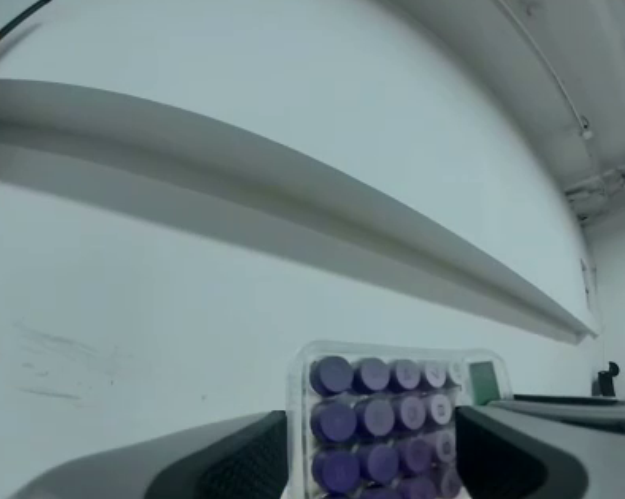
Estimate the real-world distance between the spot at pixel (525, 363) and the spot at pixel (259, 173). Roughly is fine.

138 cm

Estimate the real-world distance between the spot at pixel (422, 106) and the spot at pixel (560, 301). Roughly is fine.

124 cm

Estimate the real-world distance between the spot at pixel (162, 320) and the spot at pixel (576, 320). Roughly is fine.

222 cm

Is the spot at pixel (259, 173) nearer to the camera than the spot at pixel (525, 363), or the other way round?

the spot at pixel (259, 173)

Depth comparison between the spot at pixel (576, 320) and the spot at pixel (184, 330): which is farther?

the spot at pixel (576, 320)

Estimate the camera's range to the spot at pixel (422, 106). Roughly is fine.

70 cm

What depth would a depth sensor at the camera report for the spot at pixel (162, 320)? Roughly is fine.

41 cm

